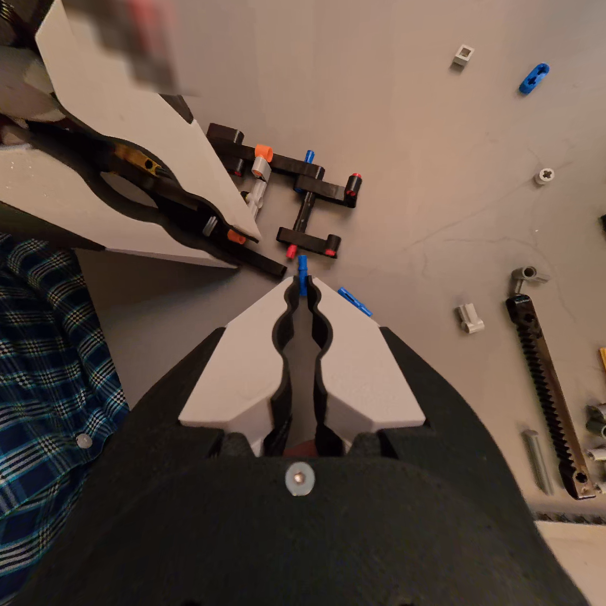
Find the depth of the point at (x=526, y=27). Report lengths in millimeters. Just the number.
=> 147
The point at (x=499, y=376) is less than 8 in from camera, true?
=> yes
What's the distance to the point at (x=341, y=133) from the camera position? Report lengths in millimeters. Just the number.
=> 159
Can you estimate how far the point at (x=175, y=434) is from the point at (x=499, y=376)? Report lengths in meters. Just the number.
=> 0.159
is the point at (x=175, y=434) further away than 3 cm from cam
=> yes
